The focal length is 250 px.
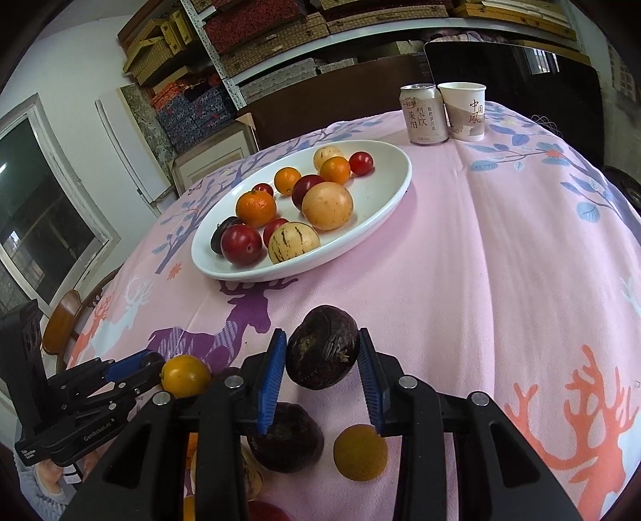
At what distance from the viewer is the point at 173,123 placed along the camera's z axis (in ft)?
3.726

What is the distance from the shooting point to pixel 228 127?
1040 mm

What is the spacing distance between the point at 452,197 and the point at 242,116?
1.171 metres

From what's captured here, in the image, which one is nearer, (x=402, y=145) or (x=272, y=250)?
(x=272, y=250)

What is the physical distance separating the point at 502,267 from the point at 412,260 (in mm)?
68

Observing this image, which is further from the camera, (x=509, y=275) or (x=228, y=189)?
(x=228, y=189)

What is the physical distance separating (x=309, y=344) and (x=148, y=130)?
1729mm

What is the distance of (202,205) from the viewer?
17.63 inches

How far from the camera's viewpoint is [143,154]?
42.56 inches

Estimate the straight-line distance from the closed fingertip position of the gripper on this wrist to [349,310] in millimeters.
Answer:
42

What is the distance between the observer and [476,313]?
126mm

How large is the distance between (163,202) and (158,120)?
1.899 ft

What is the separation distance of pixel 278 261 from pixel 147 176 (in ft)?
5.015

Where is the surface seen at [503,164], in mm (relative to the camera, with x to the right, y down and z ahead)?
(206, -124, 203)

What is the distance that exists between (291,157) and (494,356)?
357mm

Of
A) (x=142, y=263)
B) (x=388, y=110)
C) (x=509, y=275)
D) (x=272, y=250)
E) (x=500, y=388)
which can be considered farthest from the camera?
(x=388, y=110)

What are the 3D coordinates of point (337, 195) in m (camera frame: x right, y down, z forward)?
(0.012, -0.065, 0.199)

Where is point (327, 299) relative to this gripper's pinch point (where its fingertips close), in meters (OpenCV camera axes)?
(0.003, -0.018, 0.050)

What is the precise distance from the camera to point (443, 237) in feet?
0.578

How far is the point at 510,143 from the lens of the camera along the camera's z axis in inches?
8.87

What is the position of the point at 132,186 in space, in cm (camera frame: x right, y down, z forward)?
(-110.7, -50.8, 105.2)

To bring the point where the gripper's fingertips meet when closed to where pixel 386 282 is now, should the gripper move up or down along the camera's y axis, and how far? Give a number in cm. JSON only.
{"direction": "up", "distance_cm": 3.0}

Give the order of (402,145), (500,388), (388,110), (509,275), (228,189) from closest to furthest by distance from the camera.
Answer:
1. (500,388)
2. (509,275)
3. (402,145)
4. (228,189)
5. (388,110)

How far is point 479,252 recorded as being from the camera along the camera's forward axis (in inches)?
6.01

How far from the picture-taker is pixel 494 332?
0.113 meters

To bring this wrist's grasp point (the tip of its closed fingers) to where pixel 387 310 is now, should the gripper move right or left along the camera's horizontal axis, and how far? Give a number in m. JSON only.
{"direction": "right", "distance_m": 0.041}

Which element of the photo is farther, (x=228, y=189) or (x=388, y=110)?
(x=388, y=110)
